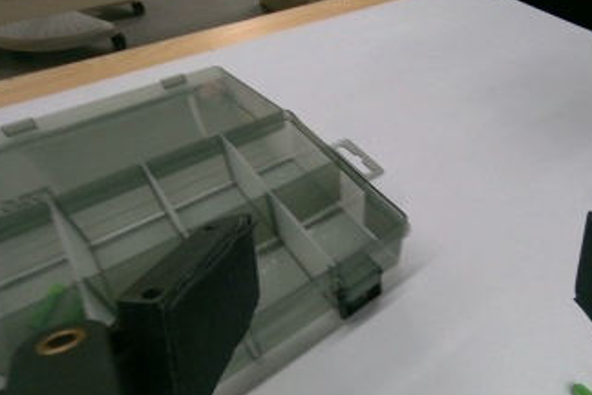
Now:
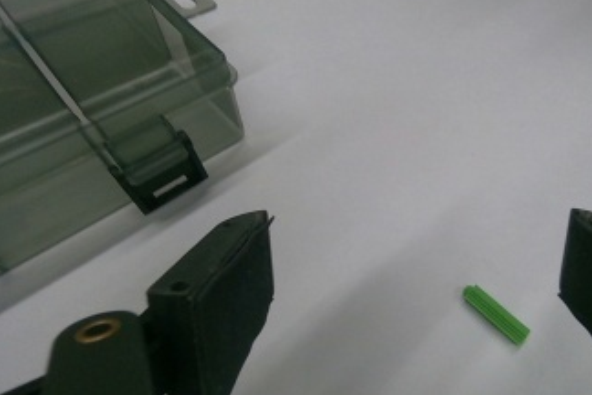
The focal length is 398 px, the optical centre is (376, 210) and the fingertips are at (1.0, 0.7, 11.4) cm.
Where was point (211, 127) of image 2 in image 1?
[387, 259]
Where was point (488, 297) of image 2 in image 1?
out of view
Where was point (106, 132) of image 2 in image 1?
[342, 268]
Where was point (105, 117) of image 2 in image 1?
[343, 260]
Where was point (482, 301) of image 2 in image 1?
out of view
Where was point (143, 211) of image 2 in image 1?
[342, 317]
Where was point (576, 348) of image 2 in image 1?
out of view
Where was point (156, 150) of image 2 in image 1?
[364, 278]
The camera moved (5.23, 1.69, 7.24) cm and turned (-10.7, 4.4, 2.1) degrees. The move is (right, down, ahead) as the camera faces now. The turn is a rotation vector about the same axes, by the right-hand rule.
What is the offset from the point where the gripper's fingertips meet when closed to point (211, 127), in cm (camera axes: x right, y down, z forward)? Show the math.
Match in image 1: (387, 259)
Lens distortion: small
Without the rotation = (387, 259) rotated by (10.7, -4.4, -2.1) degrees = (357, 185)
Disparity in x = 357 - 211 = 146 px
Pixels from centre = 357 - 376 = -19 px
Depth = (focal length · move right - pixels from centre · move ahead) / disparity = (398 · 5.23 - (-19) · 7.24) / 146 = (2081.54 - (-137.56)) / 146 = 2219.1 / 146 = 15.2 cm
Right of the camera = (x - centre x) · depth / focal length = (211 - 376) · 15.2 / 398 = -6.3 cm
Down from the camera = (y - centre y) · depth / focal length = (127 - 210) · 15.2 / 398 = -3.2 cm
From the fingertips = (right, down, depth) - fingertips = (-6.3, -3.2, 15.2) - (1.0, 0.7, 11.4) = (-7.3, -3.9, 3.8) cm
Between the fingers? no
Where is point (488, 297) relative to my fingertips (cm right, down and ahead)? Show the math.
Match in image 1: out of view, so can't triangulate
Estimated depth ≈ 13.9 cm
Right of the camera = (x - centre x) · depth / focal length = (488 - 376) · 13.9 / 398 = 3.9 cm
Down from the camera = (y - centre y) · depth / focal length = (297 - 210) · 13.9 / 398 = 3.0 cm
From the fingertips = (right, down, depth) - fingertips = (3.9, 3.0, 13.9) - (1.0, 0.7, 11.4) = (2.9, 2.3, 2.5) cm
Between the fingers? no
